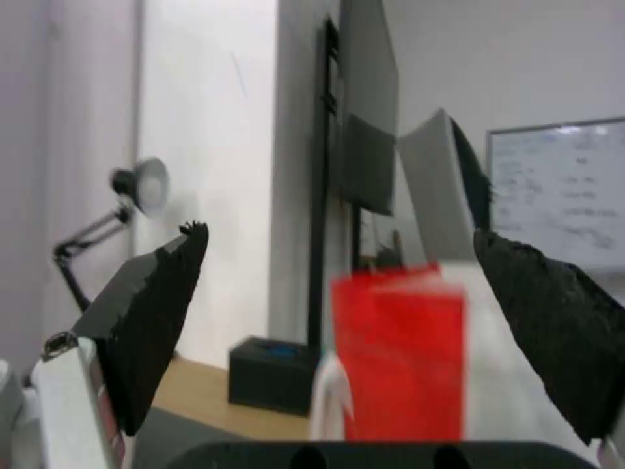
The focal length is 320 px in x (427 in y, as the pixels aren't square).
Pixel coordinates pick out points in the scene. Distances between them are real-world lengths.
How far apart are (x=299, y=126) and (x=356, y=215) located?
0.54 m

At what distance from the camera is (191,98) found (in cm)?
98.2

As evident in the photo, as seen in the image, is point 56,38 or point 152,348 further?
point 56,38

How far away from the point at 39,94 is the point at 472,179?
1.83 m

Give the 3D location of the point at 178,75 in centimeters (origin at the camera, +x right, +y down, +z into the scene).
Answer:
(-43.7, -38.1, 100.2)

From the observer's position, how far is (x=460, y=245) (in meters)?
1.60

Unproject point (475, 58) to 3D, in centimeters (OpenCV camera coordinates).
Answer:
(133.8, -108.9, 259.8)

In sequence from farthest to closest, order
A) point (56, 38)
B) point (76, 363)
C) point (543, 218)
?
point (543, 218) → point (56, 38) → point (76, 363)

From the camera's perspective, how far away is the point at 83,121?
108.6 cm

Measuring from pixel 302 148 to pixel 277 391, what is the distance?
57.7 centimetres

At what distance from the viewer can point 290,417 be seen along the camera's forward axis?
709 millimetres

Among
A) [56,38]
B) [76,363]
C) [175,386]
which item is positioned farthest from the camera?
[56,38]

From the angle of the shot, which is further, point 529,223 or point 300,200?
point 529,223

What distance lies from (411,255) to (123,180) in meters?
2.43

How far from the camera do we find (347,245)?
1.44 metres

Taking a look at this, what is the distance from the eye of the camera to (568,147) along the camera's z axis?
7.402ft

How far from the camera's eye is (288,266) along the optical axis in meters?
0.98

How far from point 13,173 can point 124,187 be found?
1.714 ft

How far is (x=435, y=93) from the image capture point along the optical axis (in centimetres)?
271.8

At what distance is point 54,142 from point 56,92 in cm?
13.6

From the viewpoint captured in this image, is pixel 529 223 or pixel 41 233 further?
pixel 529 223

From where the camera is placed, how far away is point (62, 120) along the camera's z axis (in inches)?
43.89

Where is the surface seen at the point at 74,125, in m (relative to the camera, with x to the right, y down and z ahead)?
(-0.847, -0.287, 1.098)
